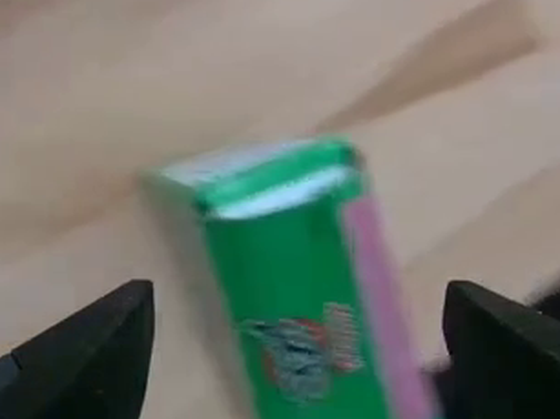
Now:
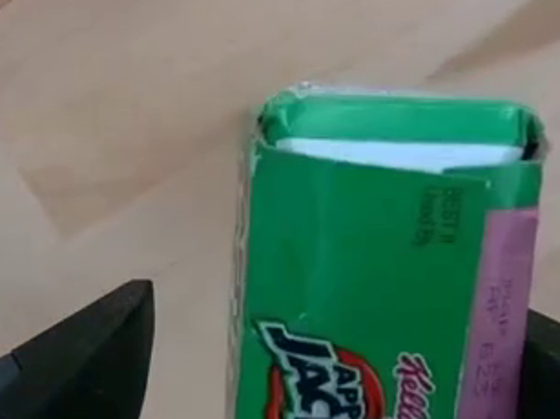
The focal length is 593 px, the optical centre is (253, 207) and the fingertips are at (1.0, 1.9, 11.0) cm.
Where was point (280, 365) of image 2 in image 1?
[268, 343]
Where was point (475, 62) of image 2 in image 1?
[339, 122]
